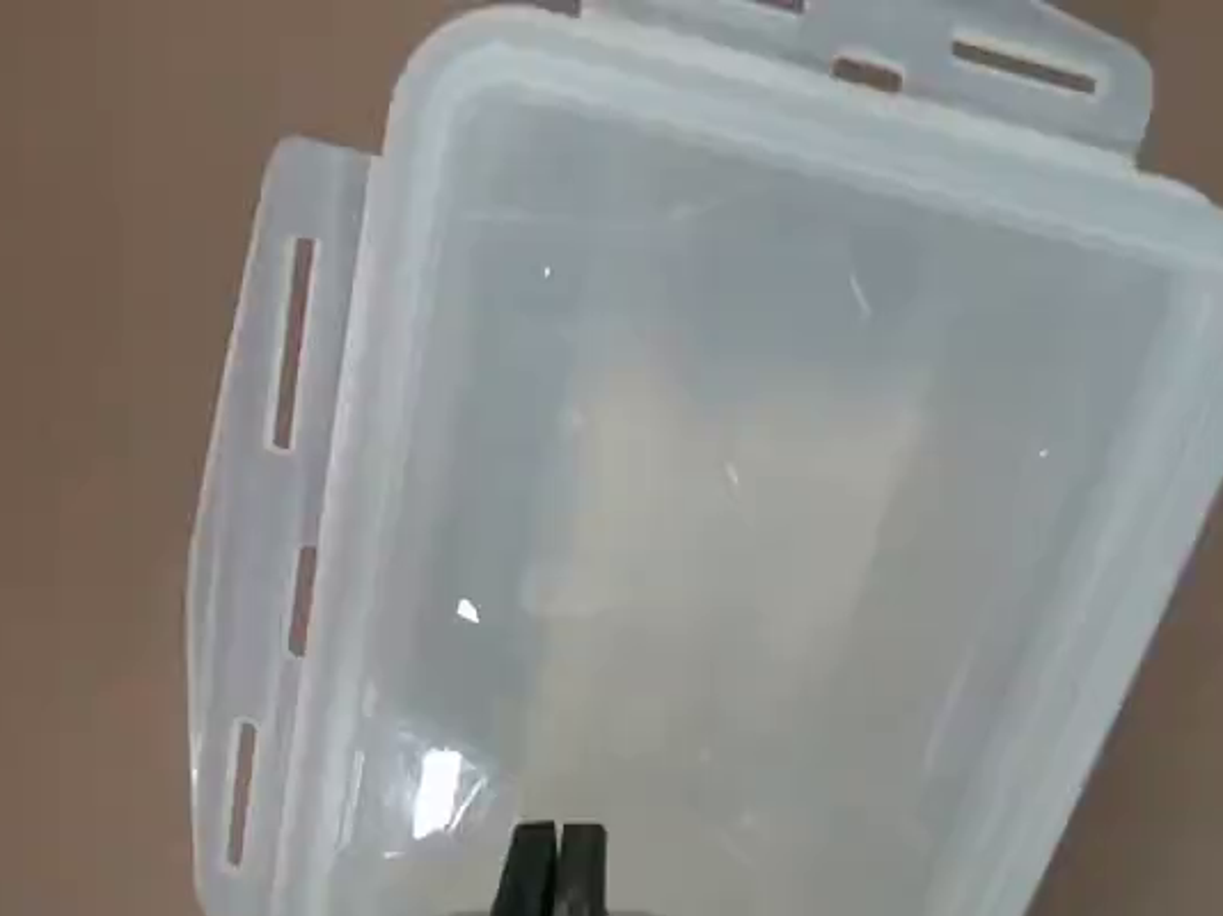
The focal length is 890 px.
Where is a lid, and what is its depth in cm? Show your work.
Pixel: (750, 470)
Edges: (215, 428), (1191, 540)
Size in pixels = √((1191 - 215)² + (540 - 428)²) = 982 px
Real size ≈ 29.0 cm
Distance = focal length · real size / size in pixels = 890 · 29.0 / 982 = 26.3 cm
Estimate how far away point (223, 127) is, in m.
0.249
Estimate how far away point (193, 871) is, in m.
0.323
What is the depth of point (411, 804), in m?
0.277
